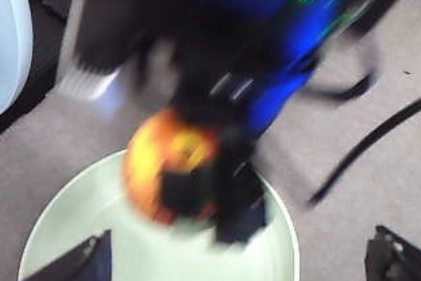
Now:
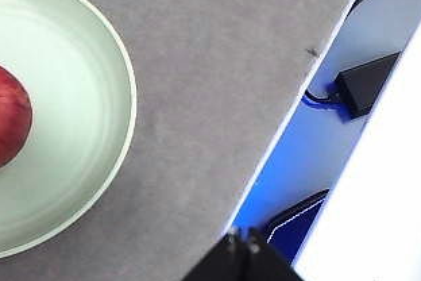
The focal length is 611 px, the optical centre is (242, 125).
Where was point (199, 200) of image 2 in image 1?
out of view
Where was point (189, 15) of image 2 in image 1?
[353, 196]
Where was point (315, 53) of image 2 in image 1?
out of view
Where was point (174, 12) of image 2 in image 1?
[339, 192]
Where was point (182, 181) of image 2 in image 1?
out of view
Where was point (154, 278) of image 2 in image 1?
out of view
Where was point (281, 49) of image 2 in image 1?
out of view
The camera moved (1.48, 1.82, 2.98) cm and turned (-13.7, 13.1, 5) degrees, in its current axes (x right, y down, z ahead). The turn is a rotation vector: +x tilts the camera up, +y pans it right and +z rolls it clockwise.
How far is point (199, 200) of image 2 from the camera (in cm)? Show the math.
Match in image 1: out of view, so can't triangulate
Depth ≈ 41.1 cm
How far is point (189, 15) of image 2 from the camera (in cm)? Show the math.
Match in image 1: (353, 196)
Lens distortion: small
With the camera's turn undone = (353, 196) rotated by (13.7, -13.1, -5) degrees = (211, 45)
Parallax in y = 45 - 15 = 30 px
Pixels from centre = 45 - 125 = -80 px
Depth = (focal length * move down - pixels from centre * move ahead) / parallax = (611 * 1.82 - (-80) * 2.98) / 30 = (1112.02 - (-238.4)) / 30 = 1350.42 / 30 = 45.0 cm
